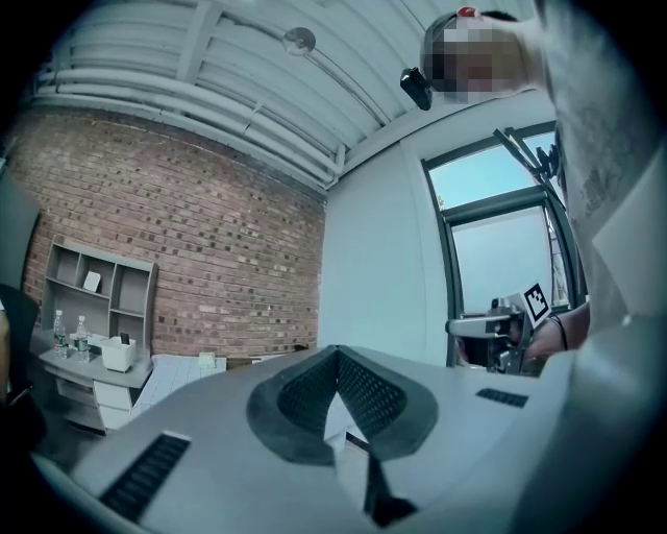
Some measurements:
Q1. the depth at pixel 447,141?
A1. Approximately 1.04 m.

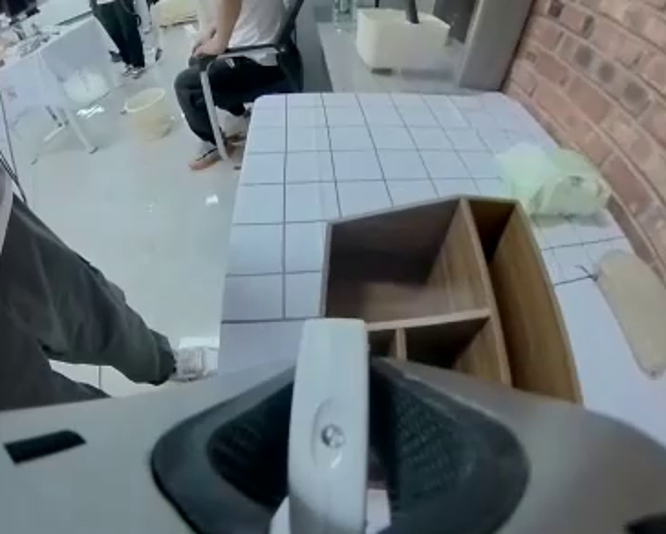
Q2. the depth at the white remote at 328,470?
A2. Approximately 0.07 m.

